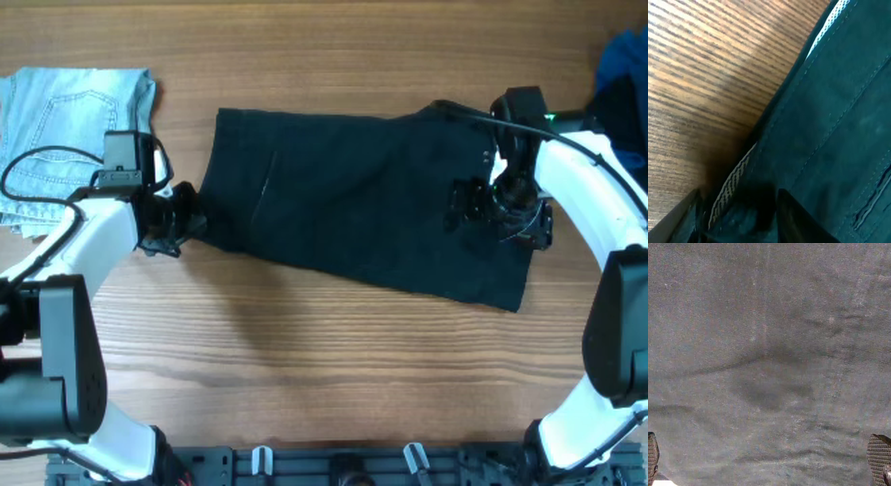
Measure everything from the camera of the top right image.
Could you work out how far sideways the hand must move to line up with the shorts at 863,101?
Probably 6.9 centimeters right.
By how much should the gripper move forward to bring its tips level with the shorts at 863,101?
About 4.4 centimeters.
